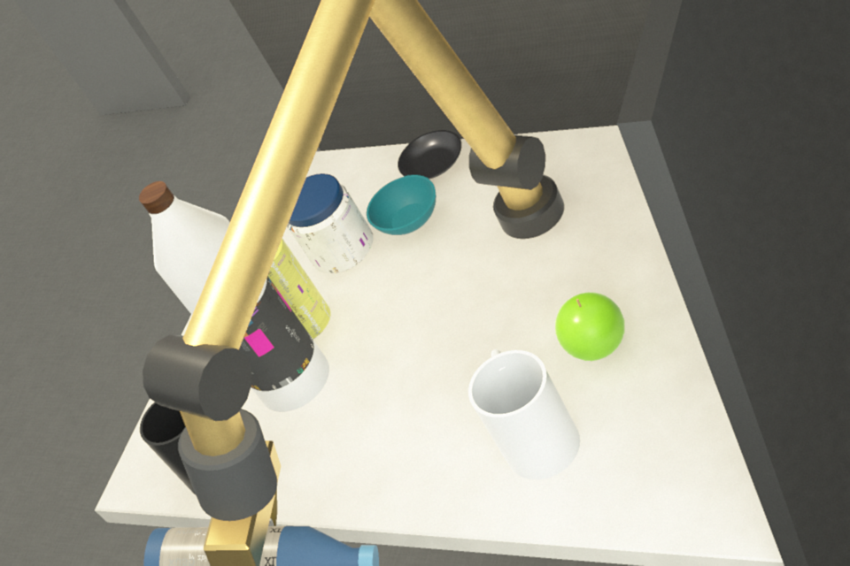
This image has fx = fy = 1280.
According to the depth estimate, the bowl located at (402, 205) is 1.57 m from the camera.
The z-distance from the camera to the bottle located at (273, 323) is 1.34 m.
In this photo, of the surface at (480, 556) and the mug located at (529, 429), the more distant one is the surface at (480, 556).
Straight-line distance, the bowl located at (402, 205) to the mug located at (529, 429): 0.47 m.
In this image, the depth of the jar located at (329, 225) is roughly 1.48 m.
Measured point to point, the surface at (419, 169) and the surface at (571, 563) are 0.86 m apart.
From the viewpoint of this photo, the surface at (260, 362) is 1.36 m away.
